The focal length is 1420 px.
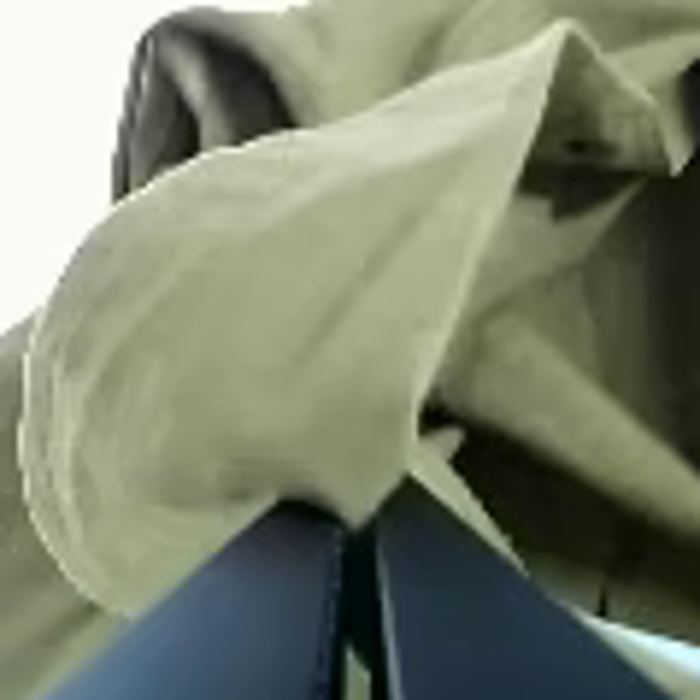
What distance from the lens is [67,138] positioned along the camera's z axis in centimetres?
33.9

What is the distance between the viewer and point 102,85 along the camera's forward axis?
342mm

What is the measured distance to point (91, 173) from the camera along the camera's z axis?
343 millimetres

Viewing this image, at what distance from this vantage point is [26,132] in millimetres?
333

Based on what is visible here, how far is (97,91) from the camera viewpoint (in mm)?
342

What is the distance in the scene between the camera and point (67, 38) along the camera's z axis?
0.34m
